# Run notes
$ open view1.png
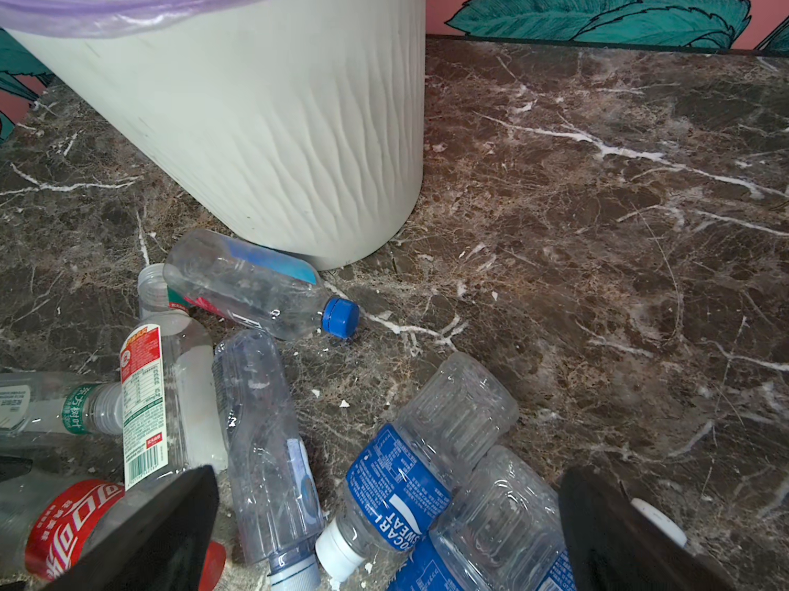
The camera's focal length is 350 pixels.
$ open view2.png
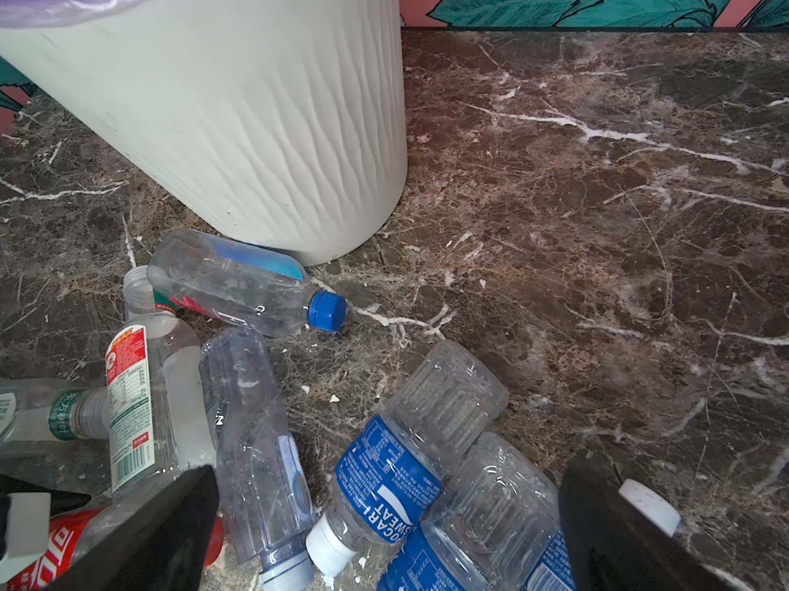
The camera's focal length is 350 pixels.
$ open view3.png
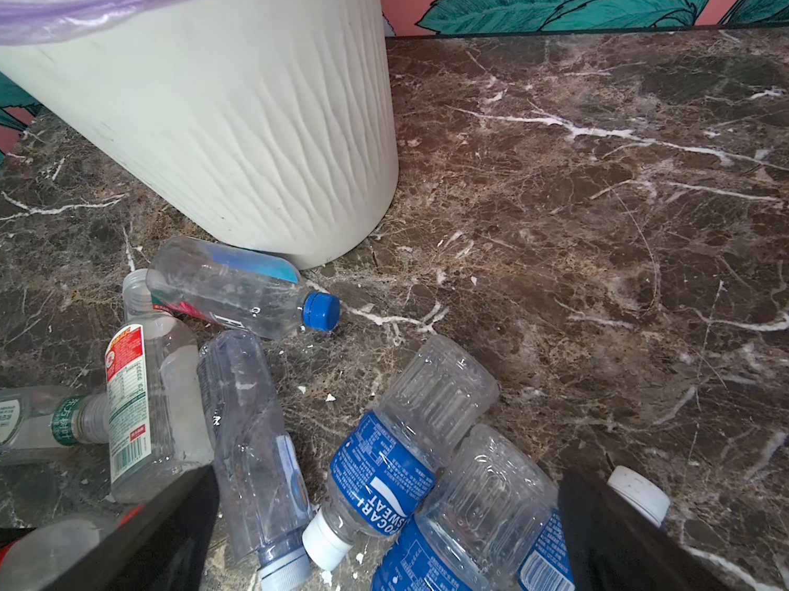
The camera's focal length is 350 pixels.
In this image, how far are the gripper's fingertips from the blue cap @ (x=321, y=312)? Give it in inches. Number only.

8.3

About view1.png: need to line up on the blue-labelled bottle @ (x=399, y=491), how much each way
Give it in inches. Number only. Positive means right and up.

(+0.4, -4.7)

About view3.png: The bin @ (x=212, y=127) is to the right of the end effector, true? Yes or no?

no

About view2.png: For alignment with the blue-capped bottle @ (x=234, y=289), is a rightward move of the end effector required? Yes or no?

no

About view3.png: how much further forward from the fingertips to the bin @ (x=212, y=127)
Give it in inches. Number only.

6.2

